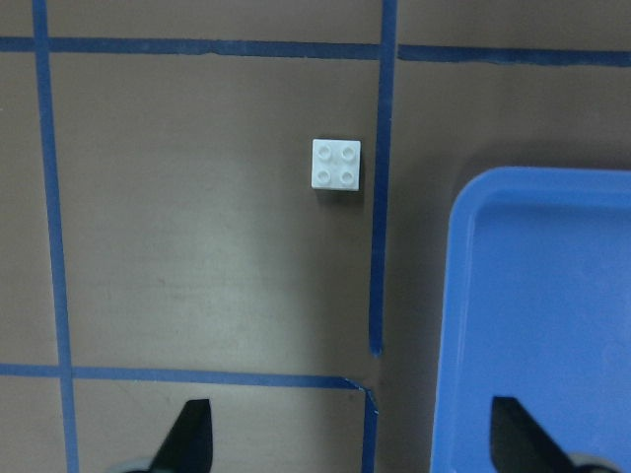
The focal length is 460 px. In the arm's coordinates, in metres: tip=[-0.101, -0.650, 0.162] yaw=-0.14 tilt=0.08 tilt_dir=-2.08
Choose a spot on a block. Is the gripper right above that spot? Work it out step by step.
Block: pixel (336, 157)
Where the gripper would land: (342, 273)
Gap right in the picture ≈ -0.004 m
Gap up in the picture ≈ 0.084 m
Picture right, in the arm's axes = (cos(yaw), sin(yaw)) = (cos(-0.14), sin(-0.14)) = (0.990, -0.140)
Picture up, in the arm's axes = (-sin(yaw), cos(yaw)) = (0.140, 0.990)
Move = gap right * picture right + gap up * picture up = -0.004 * (0.990, -0.140) + 0.084 * (0.140, 0.990) = (0.008, 0.084) m
New position = tip + move = (-0.101, -0.650) + (0.008, 0.084) = (-0.093, -0.566) m
Length of the move = sqrt(0.008^2 + 0.084^2) = 0.084 m
Lined up (within 0.02 m)? 0.084 >= 0.02, so no
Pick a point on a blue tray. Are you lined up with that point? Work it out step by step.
Blue tray: pixel (537, 314)
Where the gripper would land: (342, 273)
Gap right in the picture ≈ 0.139 m
Gap up in the picture ≈ -0.028 m
Picture right, in the arm's axes = (cos(yaw), sin(yaw)) = (cos(-0.14), sin(-0.14)) = (0.990, -0.140)
Picture up, in the arm's axes = (-sin(yaw), cos(yaw)) = (0.140, 0.990)
Move = gap right * picture right + gap up * picture up = 0.139 * (0.990, -0.140) + (-0.028) * (0.140, 0.990) = (0.134, -0.047) m
New position = tip + move = (-0.101, -0.650) + (0.134, -0.047) = (0.033, -0.697) m
Length of the move = sqrt(0.134^2 + (-0.047)^2) = 0.142 m
Lined up (within 0.02 m)? 0.142 >= 0.02, so no
